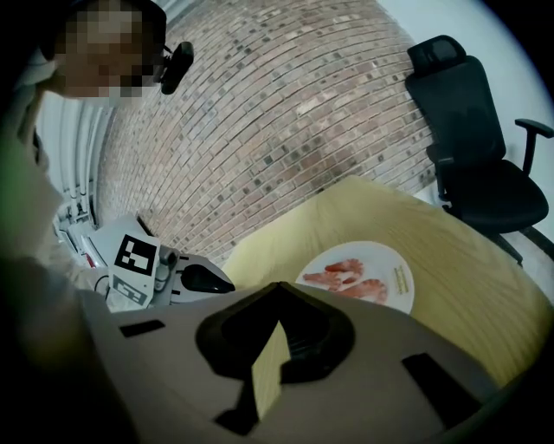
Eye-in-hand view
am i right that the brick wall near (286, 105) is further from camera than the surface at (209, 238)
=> No
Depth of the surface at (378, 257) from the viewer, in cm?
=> 14.0
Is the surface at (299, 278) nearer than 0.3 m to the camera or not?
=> Yes
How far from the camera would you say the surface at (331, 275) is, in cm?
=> 17.0
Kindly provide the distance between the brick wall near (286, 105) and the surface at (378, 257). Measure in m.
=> 0.732
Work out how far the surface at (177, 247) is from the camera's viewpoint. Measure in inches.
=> 41.7
